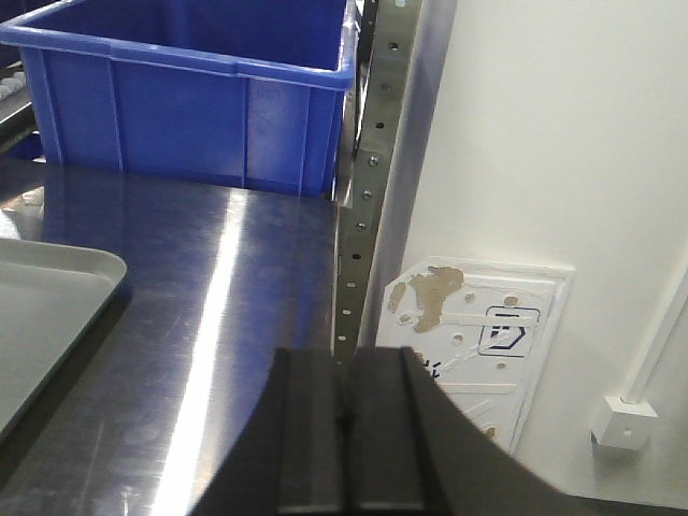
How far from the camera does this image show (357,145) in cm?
71.4

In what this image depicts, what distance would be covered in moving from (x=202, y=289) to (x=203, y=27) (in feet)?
2.27

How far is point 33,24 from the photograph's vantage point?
1.822 feet

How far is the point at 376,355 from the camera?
0.359ft

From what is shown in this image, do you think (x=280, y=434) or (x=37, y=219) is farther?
(x=37, y=219)

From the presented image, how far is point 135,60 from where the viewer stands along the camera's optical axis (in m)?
0.52

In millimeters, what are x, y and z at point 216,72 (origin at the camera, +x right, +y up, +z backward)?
(-124, 163, -522)

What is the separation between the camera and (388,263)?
94.2 cm

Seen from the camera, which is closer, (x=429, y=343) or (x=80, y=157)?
(x=80, y=157)

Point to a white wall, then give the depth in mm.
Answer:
(559, 129), 776 mm

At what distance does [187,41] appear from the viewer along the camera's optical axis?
3.110ft

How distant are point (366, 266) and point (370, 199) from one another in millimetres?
113

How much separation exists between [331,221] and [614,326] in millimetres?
620

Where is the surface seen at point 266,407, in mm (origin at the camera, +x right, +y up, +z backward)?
(-14, -30, -94)

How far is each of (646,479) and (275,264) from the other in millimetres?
994

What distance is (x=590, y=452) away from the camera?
102.8 cm

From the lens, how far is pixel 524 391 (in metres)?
0.95

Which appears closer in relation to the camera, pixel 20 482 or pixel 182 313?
pixel 20 482
